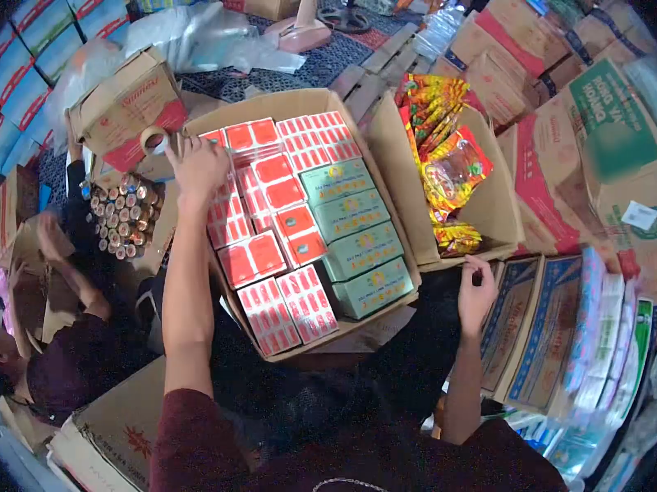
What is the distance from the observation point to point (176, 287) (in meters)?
0.286

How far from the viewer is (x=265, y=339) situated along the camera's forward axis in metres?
0.415

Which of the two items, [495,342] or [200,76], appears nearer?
[495,342]

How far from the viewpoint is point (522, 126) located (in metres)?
0.596

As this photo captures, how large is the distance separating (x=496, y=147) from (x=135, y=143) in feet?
3.415

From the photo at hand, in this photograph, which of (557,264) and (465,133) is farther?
(557,264)

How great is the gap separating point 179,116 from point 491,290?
932 mm

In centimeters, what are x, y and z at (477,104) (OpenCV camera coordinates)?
(58.8, -55.7, 75.4)

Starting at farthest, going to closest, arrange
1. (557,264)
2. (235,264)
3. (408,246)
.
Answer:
1. (557,264)
2. (408,246)
3. (235,264)

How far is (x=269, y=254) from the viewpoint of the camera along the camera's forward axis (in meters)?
0.447

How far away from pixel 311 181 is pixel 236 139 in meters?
0.186

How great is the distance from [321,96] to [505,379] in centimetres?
95.2

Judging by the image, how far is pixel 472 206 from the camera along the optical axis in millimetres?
659

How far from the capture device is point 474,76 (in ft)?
2.457

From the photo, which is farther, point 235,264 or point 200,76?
point 200,76

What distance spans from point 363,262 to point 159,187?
77.8cm

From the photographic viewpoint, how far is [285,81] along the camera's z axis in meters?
1.013

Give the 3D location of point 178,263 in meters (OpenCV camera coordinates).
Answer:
(-0.198, 0.024, 0.293)

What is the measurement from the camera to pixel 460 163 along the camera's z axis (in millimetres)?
534

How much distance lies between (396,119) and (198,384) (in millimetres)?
591

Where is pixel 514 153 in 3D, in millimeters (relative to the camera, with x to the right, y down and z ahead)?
(593, -297, 607)

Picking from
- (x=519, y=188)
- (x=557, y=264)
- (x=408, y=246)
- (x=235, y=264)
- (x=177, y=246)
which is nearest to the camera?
(x=177, y=246)

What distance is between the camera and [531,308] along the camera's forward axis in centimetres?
61.7
